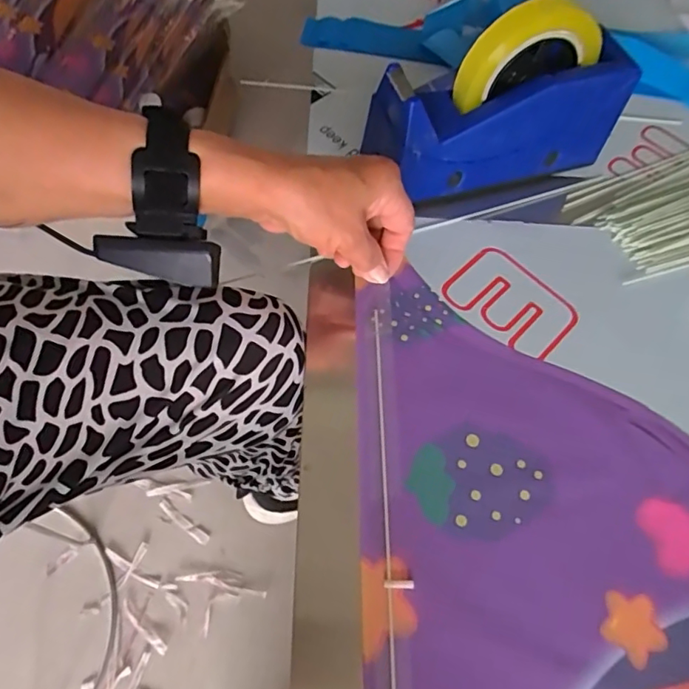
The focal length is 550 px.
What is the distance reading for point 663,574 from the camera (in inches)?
13.41

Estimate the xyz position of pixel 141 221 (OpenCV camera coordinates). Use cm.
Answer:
(-11.9, -7.2, 32.2)

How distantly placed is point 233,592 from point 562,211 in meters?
0.610

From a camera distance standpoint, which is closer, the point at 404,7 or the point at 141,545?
the point at 404,7

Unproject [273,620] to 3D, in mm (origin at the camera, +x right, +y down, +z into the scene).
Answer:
(-91, 354, 719)

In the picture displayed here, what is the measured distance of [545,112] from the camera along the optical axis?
0.419m

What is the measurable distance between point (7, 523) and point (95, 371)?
104 mm

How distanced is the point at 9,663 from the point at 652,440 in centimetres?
75.7

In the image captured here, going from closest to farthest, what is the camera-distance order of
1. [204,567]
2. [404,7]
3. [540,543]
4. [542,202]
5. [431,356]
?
[540,543]
[431,356]
[542,202]
[404,7]
[204,567]

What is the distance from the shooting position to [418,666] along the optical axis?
0.310 metres

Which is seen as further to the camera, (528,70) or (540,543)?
(528,70)

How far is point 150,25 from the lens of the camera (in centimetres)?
85.2

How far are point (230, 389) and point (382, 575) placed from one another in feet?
0.474

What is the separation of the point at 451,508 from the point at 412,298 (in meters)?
0.156

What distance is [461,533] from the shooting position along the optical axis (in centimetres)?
34.4

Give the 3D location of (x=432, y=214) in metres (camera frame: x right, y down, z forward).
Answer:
(0.074, -0.109, 0.460)

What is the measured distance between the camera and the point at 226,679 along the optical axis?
0.690 meters

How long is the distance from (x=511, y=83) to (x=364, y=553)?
359 mm

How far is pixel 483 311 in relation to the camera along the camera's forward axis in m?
0.418

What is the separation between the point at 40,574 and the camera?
0.720m

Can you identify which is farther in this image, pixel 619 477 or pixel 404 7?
pixel 404 7

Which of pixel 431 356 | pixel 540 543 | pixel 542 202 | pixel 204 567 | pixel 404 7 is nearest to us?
pixel 540 543

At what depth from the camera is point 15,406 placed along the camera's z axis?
1.031ft
